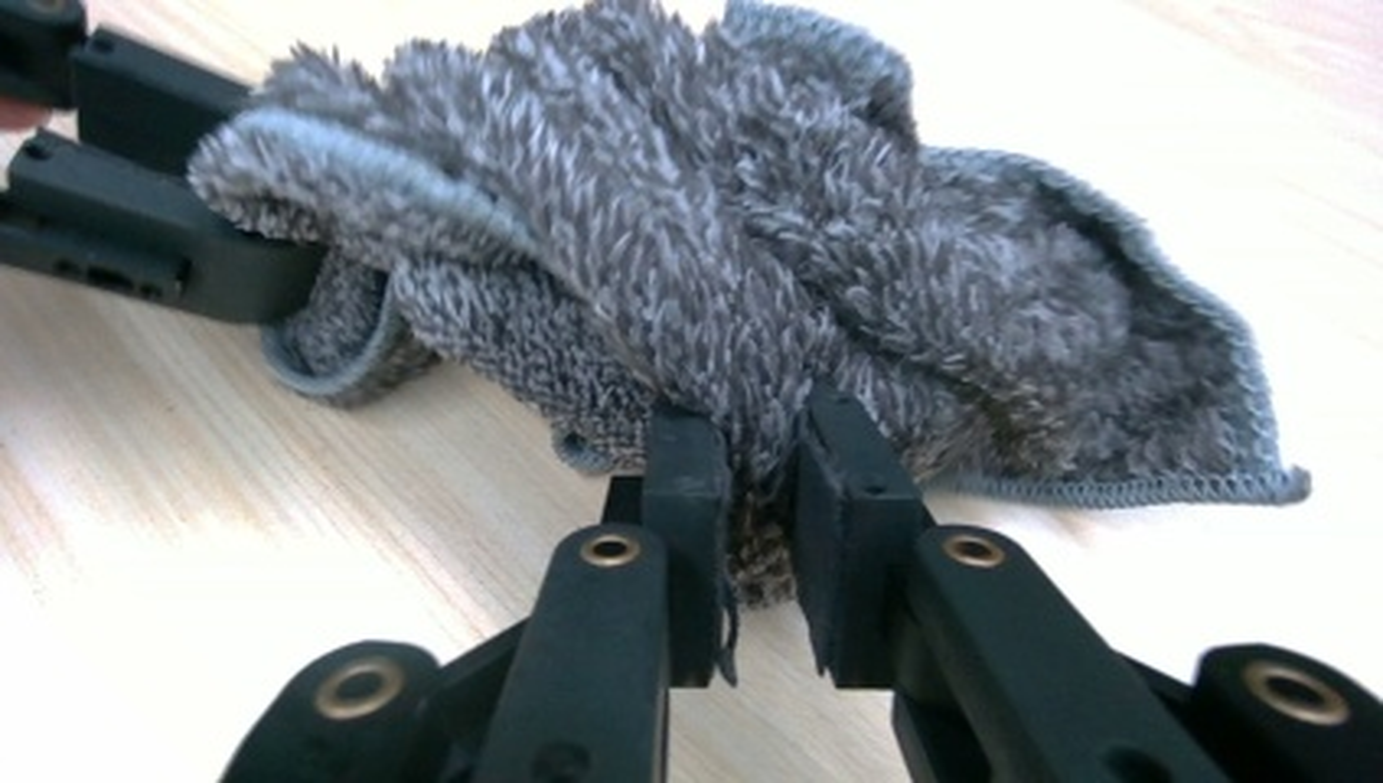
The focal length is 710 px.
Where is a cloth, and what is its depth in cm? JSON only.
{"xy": [735, 246], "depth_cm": 9.3}
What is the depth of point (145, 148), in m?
0.130
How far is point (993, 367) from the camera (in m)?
0.108
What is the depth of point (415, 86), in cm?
9.2
